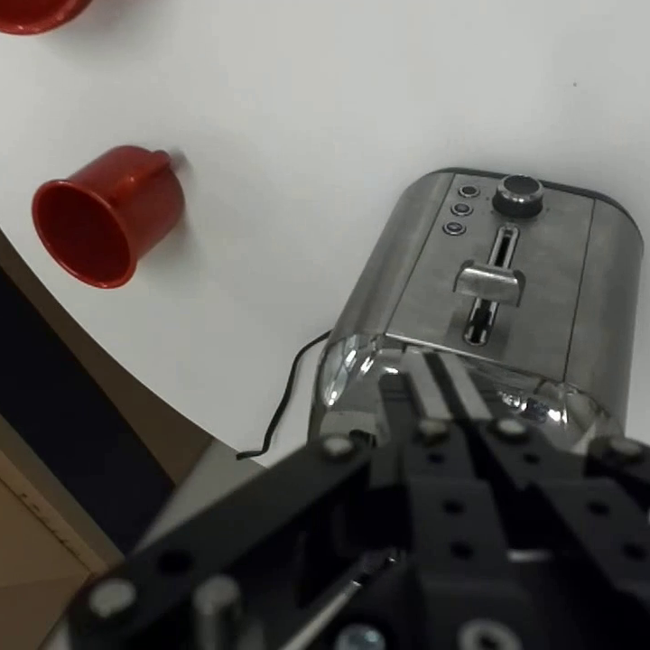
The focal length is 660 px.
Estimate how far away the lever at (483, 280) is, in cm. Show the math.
Actual span ≈ 3.0 cm
Edges: (457, 275), (522, 289)
Span in the image = √((522 - 457)² + (289 - 275)²) = 66 px
Depth = focal length × actual span / span in the image = 660 × 3.0 / 66 = 30.0 cm
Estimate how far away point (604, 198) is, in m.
0.389
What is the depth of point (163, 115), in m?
0.504
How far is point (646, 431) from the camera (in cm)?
49.6
